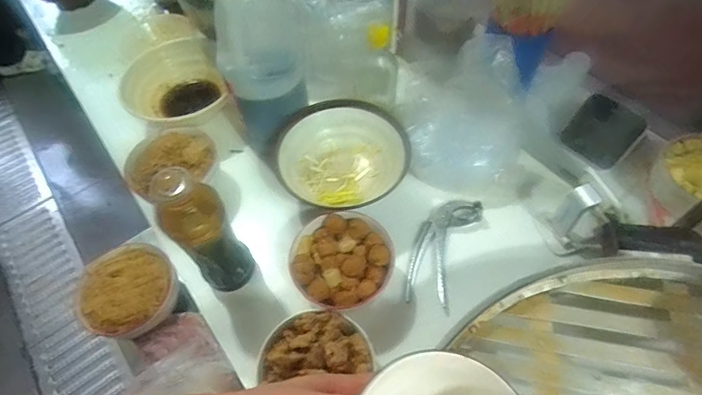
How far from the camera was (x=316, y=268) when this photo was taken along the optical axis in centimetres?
51.9

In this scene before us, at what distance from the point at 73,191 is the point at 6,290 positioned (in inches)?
18.80

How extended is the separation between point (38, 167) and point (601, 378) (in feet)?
7.385

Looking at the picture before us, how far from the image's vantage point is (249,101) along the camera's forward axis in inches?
24.85

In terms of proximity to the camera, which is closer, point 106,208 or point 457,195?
point 457,195

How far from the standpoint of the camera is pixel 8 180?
188.5 cm

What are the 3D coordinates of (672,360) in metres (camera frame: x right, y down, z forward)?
(0.330, 0.168, 0.426)

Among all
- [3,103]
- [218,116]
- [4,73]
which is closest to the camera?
[218,116]

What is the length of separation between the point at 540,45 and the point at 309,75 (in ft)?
1.132

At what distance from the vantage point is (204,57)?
2.570 feet

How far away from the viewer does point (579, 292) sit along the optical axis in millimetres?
467

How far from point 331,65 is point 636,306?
1.642 feet

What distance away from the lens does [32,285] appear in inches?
61.01

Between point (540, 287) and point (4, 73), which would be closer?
point (540, 287)

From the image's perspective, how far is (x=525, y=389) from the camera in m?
0.411

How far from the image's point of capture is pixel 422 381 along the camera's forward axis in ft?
1.067

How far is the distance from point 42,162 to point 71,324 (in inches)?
35.67

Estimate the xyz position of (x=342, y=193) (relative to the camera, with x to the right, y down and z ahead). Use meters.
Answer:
(-0.012, -0.006, 0.622)

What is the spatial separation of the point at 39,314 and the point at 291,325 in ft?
4.827

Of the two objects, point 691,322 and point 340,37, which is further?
point 340,37

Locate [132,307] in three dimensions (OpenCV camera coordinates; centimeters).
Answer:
(-29.3, 14.7, 55.4)

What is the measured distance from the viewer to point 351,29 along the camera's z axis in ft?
1.981

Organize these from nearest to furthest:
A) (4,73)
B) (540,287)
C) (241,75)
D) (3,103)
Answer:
(540,287), (241,75), (3,103), (4,73)
